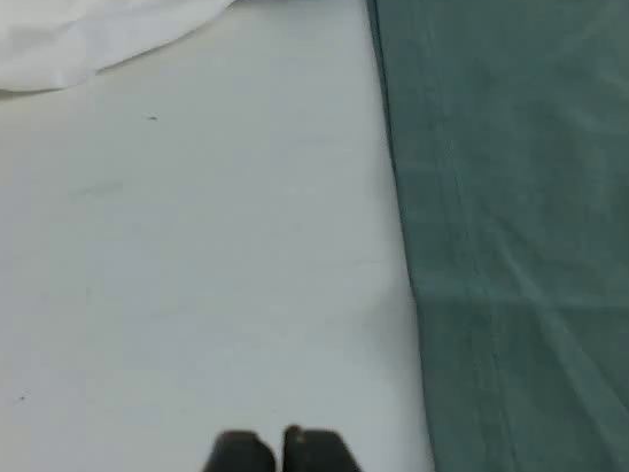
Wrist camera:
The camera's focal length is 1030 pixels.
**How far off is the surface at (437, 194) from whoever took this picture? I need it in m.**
0.366

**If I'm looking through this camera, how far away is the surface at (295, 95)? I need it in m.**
0.416

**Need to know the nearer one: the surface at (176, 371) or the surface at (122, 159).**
surface at (176, 371)

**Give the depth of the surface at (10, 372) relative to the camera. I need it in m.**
0.304

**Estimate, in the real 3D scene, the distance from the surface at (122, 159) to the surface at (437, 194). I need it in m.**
0.117

